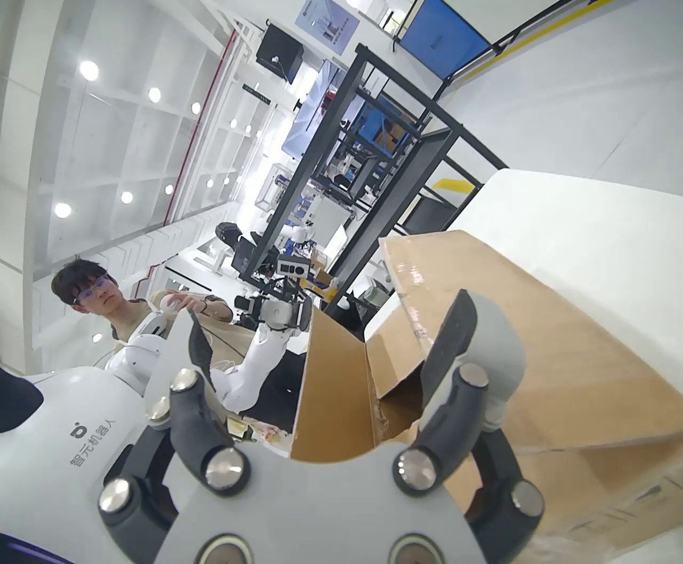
the spot at pixel (74,83)-the spot at pixel (190,131) closer to camera - The spot at pixel (74,83)
the spot at pixel (157,326) depth value - 0.93 m
depth of the spot at pixel (120,236) - 4.35 m
the spot at pixel (88,149) depth value - 3.22 m
farther item, the spot at pixel (208,104) vs the spot at pixel (244,369) - The spot at pixel (208,104)
